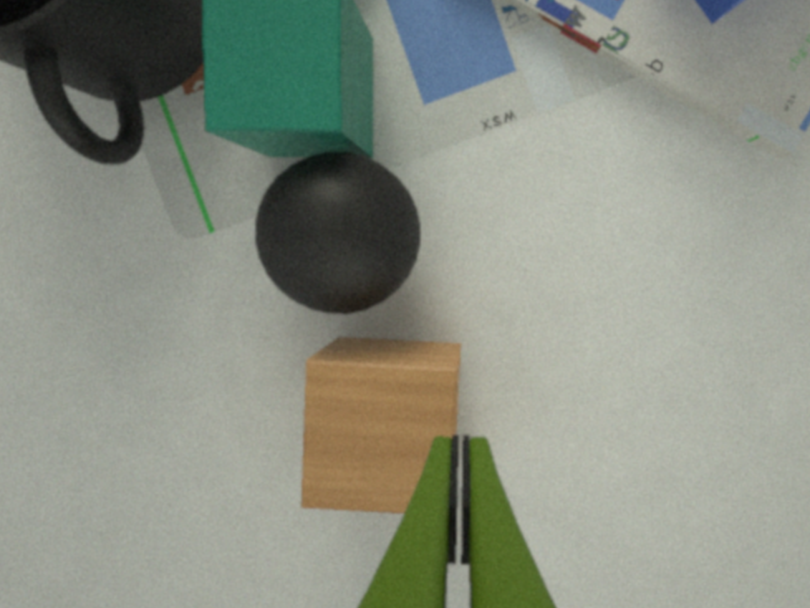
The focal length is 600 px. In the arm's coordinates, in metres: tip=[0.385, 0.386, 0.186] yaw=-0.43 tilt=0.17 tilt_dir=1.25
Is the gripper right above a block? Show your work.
Block: at (375, 419)
Going straight down, the gripper lands at: (468, 341)
Error right in the picture ≈ -0.034 m
Error up in the picture ≈ -0.021 m
Picture right, in the arm's axes = (cos(yaw), sin(yaw)) = (cos(-0.43), sin(-0.43)) = (0.909, -0.417)
Picture up, in the arm's axes = (-sin(yaw), cos(yaw)) = (0.417, 0.909)
Move = error right × picture right + error up × picture up = -0.034 × (0.909, -0.417) + (-0.021) × (0.417, 0.909) = (-0.040, -0.005) m
Goal = tip + move = (0.385, 0.386) + (-0.040, -0.005) = (0.345, 0.381) m
Length of the move = √((-0.040)² + (-0.005)²) = 0.040 m
Lined up (within 0.02 m)? 0.040 ≥ 0.02, so no
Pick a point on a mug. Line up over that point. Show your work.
Mug: at (100, 14)
Going straight down, the gripper lands at: (468, 341)
Error right in the picture ≈ -0.129 m
Error up in the picture ≈ 0.123 m
Picture right, in the arm's axes = (cos(yaw), sin(yaw)) = (cos(-0.43), sin(-0.43)) = (0.909, -0.417)
Picture up, in the arm's axes = (-sin(yaw), cos(yaw)) = (0.417, 0.909)
Move = error right × picture right + error up × picture up = -0.129 × (0.909, -0.417) + 0.123 × (0.417, 0.909) = (-0.066, 0.166) m
Goal = tip + move = (0.385, 0.386) + (-0.066, 0.166) = (0.319, 0.552) m
Length of the move = √((-0.066)² + 0.166²) = 0.179 m
Already lined up (within 0.02 m)? 0.179 ≥ 0.02, so no
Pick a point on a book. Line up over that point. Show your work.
Book: at (650, 15)
Going straight down, the gripper lands at: (468, 341)
Error right in the picture ≈ 0.077 m
Error up in the picture ≈ 0.149 m
Picture right, in the arm's axes = (cos(yaw), sin(yaw)) = (cos(-0.43), sin(-0.43)) = (0.909, -0.417)
Picture up, in the arm's axes = (-sin(yaw), cos(yaw)) = (0.417, 0.909)
Move = error right × picture right + error up × picture up = 0.077 × (0.909, -0.417) + 0.149 × (0.417, 0.909) = (0.132, 0.103) m
Goal = tip + move = (0.385, 0.386) + (0.132, 0.103) = (0.517, 0.489) m
Length of the move = √(0.132² + 0.103²) = 0.167 m
Already lined up (within 0.02 m)? 0.167 ≥ 0.02, so no
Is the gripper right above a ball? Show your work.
Ball: at (337, 232)
Going straight down, the gripper lands at: (468, 341)
Error right in the picture ≈ -0.047 m
Error up in the picture ≈ 0.050 m
Picture right, in the arm's axes = (cos(yaw), sin(yaw)) = (cos(-0.43), sin(-0.43)) = (0.909, -0.417)
Picture up, in the arm's axes = (-sin(yaw), cos(yaw)) = (0.417, 0.909)
Move = error right × picture right + error up × picture up = -0.047 × (0.909, -0.417) + 0.050 × (0.417, 0.909) = (-0.022, 0.065) m
Goal = tip + move = (0.385, 0.386) + (-0.022, 0.065) = (0.363, 0.451) m
Length of the move = √((-0.022)² + 0.065²) = 0.069 m
Lined up (within 0.02 m)? 0.069 ≥ 0.02, so no
